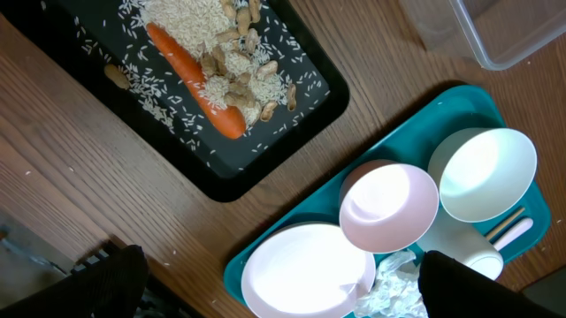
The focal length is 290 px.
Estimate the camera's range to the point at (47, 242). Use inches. About 13.8 inches
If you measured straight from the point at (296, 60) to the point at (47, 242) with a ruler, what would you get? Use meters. About 0.371 meters
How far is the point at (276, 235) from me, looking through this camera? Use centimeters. About 36.6 centimeters
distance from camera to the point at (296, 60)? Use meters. About 0.302 meters
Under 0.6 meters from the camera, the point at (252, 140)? Yes
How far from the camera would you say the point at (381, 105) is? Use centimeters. About 33.6 centimeters
